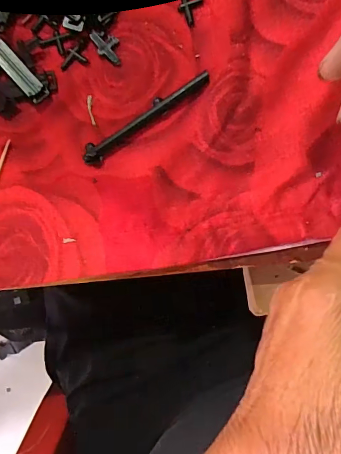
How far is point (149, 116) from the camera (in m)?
0.208
